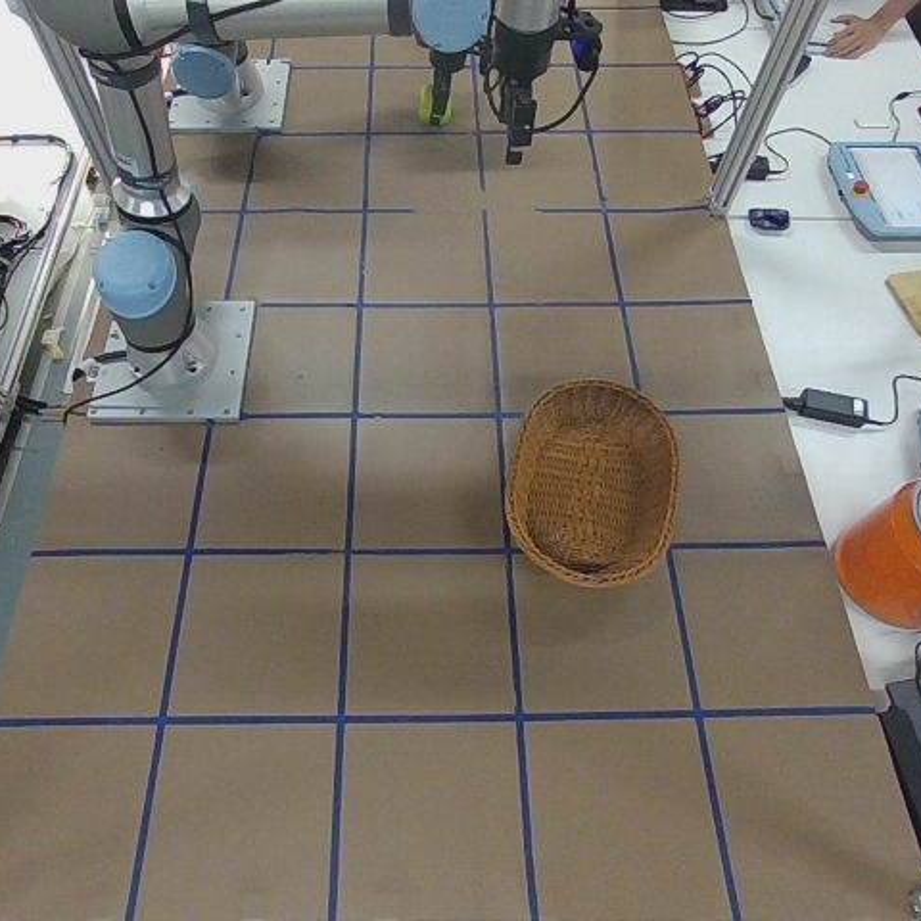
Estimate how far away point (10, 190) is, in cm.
243.1
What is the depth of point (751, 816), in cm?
88.6
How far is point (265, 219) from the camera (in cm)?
140.4
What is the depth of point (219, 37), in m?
0.718
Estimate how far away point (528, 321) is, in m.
1.278
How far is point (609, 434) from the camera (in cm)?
114.3
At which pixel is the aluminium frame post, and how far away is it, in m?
(791, 48), 1.108 m
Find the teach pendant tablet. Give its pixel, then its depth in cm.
(891, 190), 152.5 cm
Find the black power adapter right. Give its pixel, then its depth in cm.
(816, 403), 125.6 cm
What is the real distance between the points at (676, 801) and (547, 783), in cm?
16.1
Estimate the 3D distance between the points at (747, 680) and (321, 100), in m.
1.448
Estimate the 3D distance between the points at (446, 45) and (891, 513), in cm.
84.3
